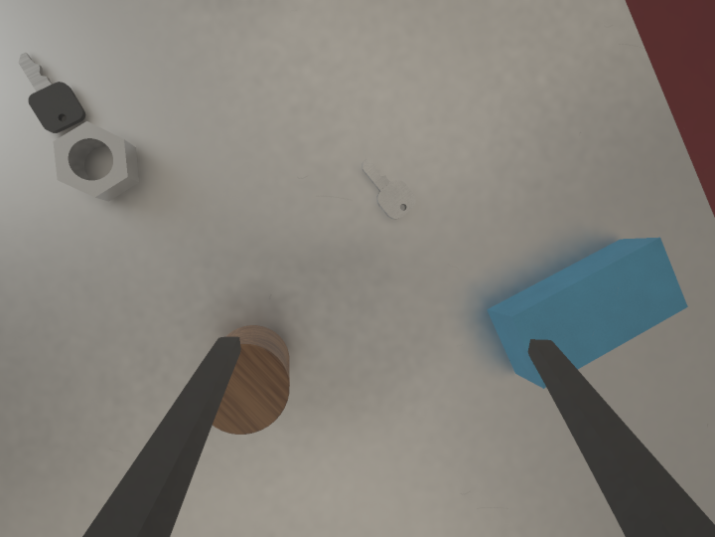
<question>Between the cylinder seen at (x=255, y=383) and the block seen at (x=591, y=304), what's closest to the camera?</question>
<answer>cylinder</answer>
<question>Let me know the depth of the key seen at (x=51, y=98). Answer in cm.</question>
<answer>22.1</answer>
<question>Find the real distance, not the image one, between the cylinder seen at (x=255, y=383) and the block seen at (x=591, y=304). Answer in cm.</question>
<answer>18.5</answer>
